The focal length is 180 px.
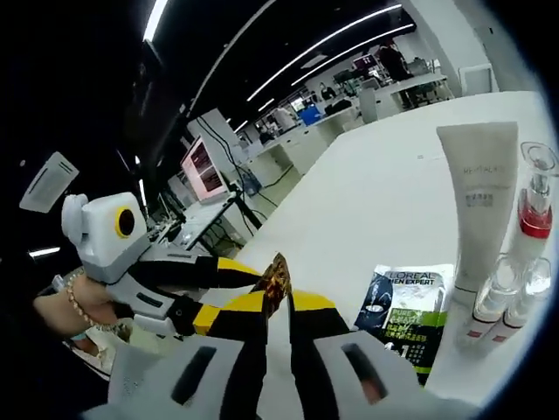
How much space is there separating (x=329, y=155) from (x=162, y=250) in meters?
0.809

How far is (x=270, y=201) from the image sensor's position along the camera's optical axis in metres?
3.065

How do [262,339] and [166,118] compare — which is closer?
[262,339]

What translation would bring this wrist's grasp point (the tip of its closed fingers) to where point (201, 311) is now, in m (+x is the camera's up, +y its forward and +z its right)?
(-0.019, -0.014, -0.067)

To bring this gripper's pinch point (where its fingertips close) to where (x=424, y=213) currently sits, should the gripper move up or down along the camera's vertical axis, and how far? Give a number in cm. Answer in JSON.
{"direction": "up", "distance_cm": 5.0}

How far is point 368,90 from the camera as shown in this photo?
152.0cm

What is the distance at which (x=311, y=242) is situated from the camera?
0.394m

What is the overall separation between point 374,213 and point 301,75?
6087 mm

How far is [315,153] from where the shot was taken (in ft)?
8.819

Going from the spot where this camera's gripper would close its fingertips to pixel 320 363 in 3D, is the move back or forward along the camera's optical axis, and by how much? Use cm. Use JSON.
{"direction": "back", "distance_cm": 8.3}

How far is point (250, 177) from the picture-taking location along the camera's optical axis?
13.174 ft

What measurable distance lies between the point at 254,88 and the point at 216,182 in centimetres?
525.2

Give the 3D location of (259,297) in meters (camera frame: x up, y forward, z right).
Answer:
(-0.050, 0.098, -0.010)

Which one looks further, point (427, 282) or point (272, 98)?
point (272, 98)

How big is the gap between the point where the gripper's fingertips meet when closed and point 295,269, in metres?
0.234

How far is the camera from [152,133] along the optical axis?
1.795 feet

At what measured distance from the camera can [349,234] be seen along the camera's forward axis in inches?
13.25

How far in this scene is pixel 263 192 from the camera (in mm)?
3851

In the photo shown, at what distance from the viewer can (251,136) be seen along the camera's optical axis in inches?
218.63

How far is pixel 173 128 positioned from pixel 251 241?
1.471 ft

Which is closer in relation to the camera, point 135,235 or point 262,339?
point 262,339

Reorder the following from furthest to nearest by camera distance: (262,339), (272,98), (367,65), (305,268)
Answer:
(272,98), (367,65), (305,268), (262,339)

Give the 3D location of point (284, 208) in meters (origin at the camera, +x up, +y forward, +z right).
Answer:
(0.007, 0.635, 0.025)

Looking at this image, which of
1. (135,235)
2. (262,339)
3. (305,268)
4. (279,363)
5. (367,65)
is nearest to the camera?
(262,339)

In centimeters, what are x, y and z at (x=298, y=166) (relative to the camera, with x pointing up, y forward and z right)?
(74.5, 307.3, 36.1)

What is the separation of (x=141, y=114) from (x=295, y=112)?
18.302 feet

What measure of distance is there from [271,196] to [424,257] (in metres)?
3.189
